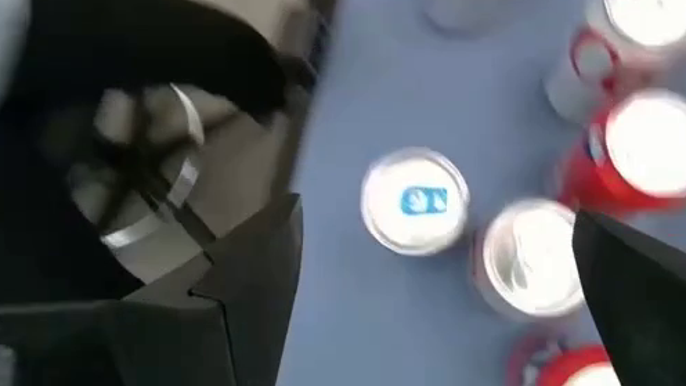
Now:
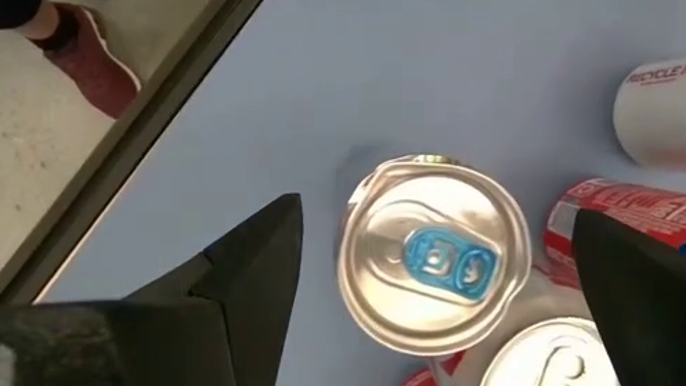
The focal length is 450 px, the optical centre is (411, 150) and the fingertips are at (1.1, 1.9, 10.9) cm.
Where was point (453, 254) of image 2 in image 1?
[425, 196]
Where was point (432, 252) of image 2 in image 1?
[417, 198]
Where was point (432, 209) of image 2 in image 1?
[408, 180]
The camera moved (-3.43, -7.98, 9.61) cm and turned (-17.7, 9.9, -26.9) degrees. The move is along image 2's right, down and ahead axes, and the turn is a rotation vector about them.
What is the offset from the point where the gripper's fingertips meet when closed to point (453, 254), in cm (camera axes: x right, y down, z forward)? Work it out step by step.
Same point in image 1: (425, 196)
Lens distortion: small
Corrected for the turn = (425, 196) rotated by (17.7, -9.9, 26.9) degrees = (359, 43)
Disparity in y = 43 - 254 = -211 px
Pixels from centre = 43 - 150 = -107 px
Depth = (focal length * move down - pixels from centre * move ahead) / disparity = (450 * (-7.98) - (-107) * 9.61) / (-211) = (-3591 - (-1028.27)) / (-211) = -2562.73 / (-211) = 12.1 cm
Right of the camera = (x - centre x) * depth / focal length = (453 - 411) * 12.1 / 450 = 1.1 cm
Down from the camera = (y - centre y) * depth / focal length = (254 - 150) * 12.1 / 450 = 2.8 cm
Offset = (right, down, depth) - fingertips = (1.1, 2.8, 12.1) - (1.1, 1.9, 10.9) = (0.0, 0.9, 1.2) cm
Between the fingers? maybe
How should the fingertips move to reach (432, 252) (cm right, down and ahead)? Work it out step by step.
Same point in image 1: (417, 198)
Lens distortion: small
Corrected for the turn = (417, 198) rotated by (17.7, -9.9, 26.9) degrees = (350, 41)
Disparity in y = 41 - 252 = -211 px
Pixels from centre = 41 - 150 = -109 px
Depth = (focal length * move down - pixels from centre * move ahead) / disparity = (450 * (-7.98) - (-109) * 9.61) / (-211) = (-3591 - (-1047.49)) / (-211) = -2543.51 / (-211) = 12.1 cm
Right of the camera = (x - centre x) * depth / focal length = (432 - 411) * 12.1 / 450 = 0.6 cm
Down from the camera = (y - centre y) * depth / focal length = (252 - 150) * 12.1 / 450 = 2.7 cm
Offset = (right, down, depth) - fingertips = (0.6, 2.7, 12.1) - (1.1, 1.9, 10.9) = (-0.5, 0.8, 1.2) cm
Between the fingers? maybe
